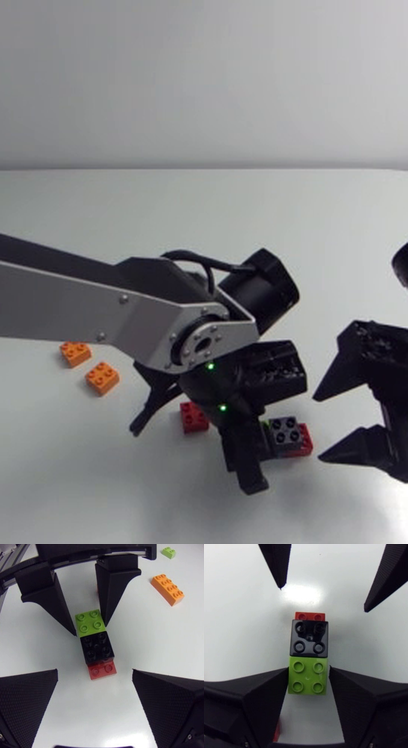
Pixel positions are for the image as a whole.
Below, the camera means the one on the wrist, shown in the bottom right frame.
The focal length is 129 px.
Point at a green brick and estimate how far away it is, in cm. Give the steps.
Position in the image: (308, 675)
Edge pixels: (288, 674), (326, 676)
Size in pixels = √((326 - 288)² + (676 - 674)²) = 38 px
Real size ≈ 2.8 cm
Depth = focal length × real size / size in pixels = 129 × 2.8 / 38 = 9.5 cm
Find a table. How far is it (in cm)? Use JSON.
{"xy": [218, 611], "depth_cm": 15.1}
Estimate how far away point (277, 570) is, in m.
0.084
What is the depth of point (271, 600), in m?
0.155
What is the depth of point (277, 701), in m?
0.070
